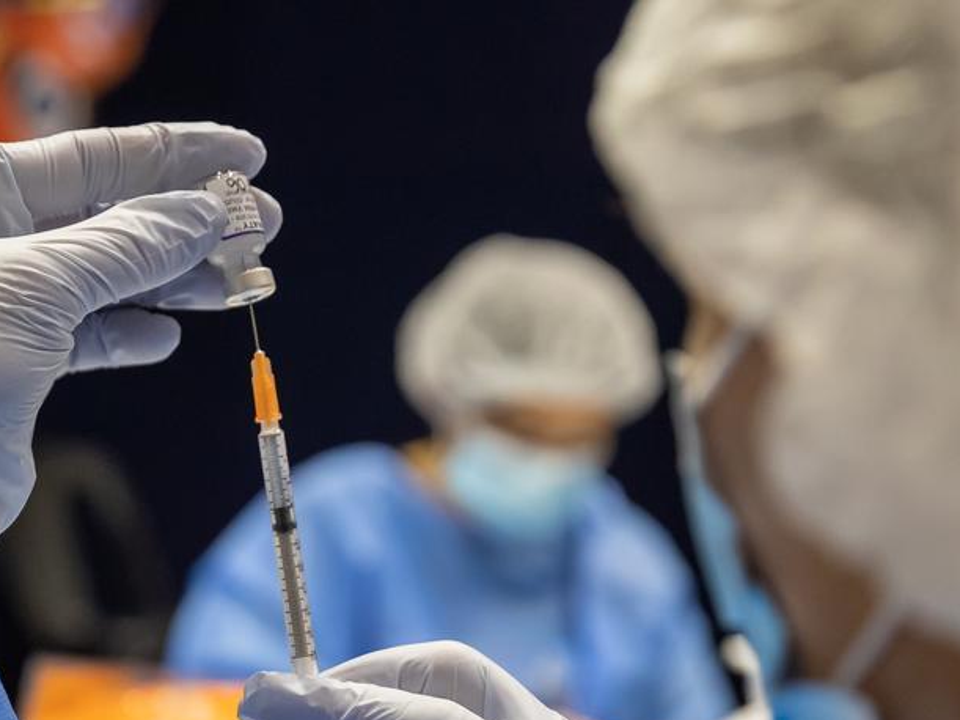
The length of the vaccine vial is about 1.5 inches.
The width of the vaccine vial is 0.6 inches.
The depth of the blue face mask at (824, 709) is 26.7 inches.
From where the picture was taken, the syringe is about 32.0 inches away.
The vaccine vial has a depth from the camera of 32.1 inches.
